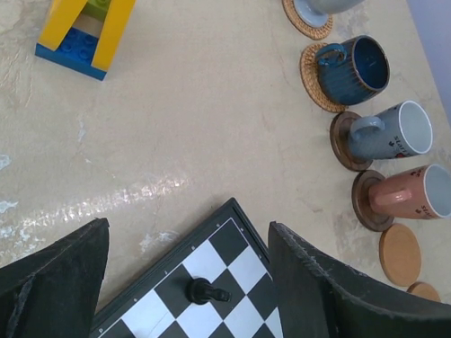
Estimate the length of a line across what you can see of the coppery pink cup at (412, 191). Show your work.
Actual size ≈ 6.3 cm
Edges: (411, 170), (414, 219)
Size in pixels = sqrt((414 - 411)^2 + (219 - 170)^2) = 49 px
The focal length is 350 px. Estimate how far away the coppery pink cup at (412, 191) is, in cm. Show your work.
Distance from the camera = focal length * actual size / size in pixels = 350 * 6.3 / 49 = 45.0 cm
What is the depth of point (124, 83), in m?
0.357
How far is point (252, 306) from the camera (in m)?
0.355
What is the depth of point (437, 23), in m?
0.666
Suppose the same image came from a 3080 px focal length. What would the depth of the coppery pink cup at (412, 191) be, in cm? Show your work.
Distance from the camera = focal length * actual size / size in pixels = 3080 * 6.3 / 49 = 396.0 cm
